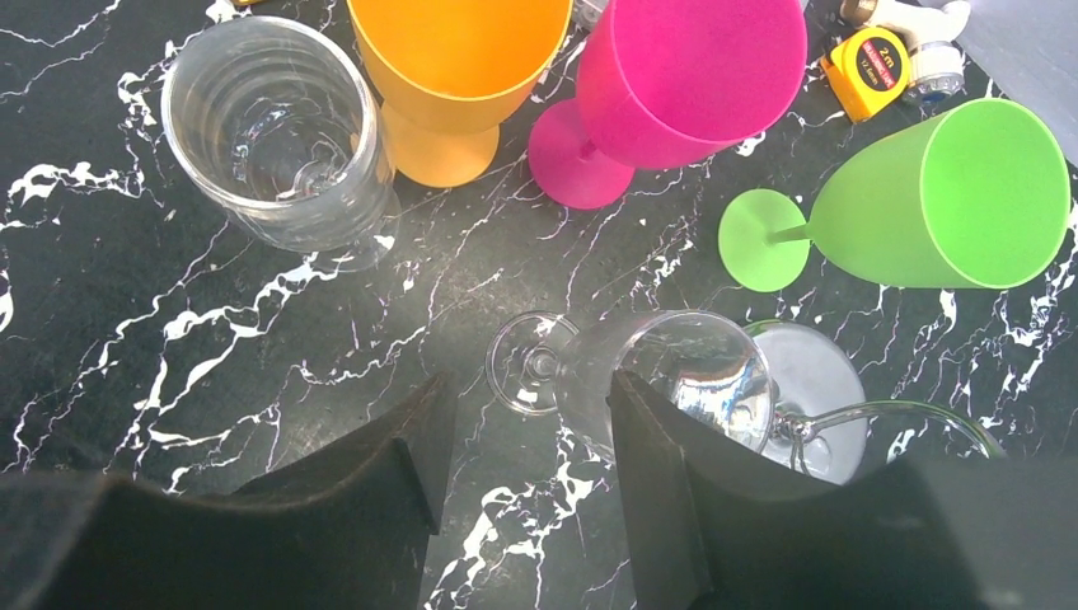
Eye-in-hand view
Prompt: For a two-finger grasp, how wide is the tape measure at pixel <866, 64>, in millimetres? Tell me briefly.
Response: The tape measure at pixel <866, 64> measures 59 millimetres across.

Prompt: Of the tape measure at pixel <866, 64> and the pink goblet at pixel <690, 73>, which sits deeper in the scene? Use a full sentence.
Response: Between the tape measure at pixel <866, 64> and the pink goblet at pixel <690, 73>, the one lying at greater depth is the tape measure.

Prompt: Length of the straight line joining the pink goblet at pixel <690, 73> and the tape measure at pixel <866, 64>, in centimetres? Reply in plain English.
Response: Straight-line distance, the pink goblet at pixel <690, 73> to the tape measure at pixel <866, 64>: 22.1 centimetres.

